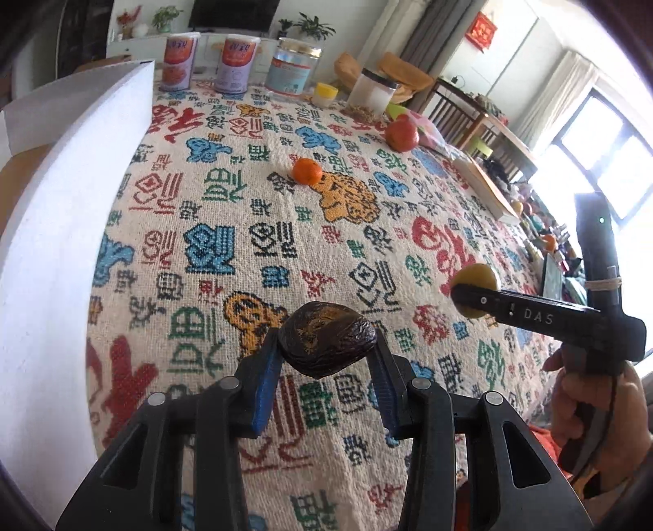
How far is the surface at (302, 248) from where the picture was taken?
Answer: ~22.3 cm
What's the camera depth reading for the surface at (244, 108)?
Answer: ~34.5 cm
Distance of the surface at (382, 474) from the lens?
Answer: ~13.5 cm
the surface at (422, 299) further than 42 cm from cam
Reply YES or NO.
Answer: NO
